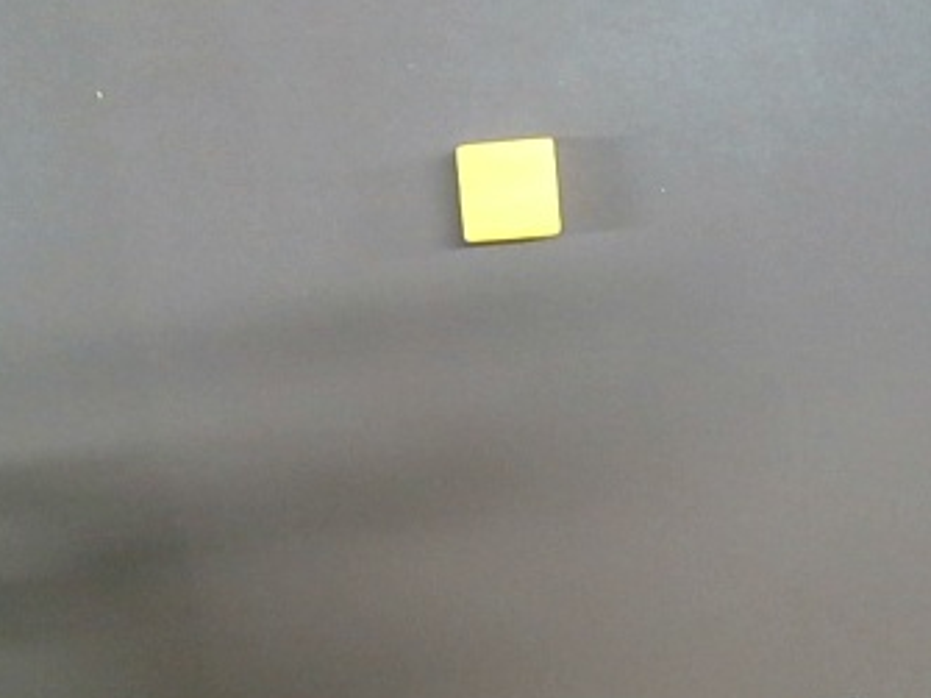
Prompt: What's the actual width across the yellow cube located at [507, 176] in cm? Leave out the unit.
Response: 5.0

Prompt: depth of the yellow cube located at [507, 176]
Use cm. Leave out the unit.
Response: 55.4

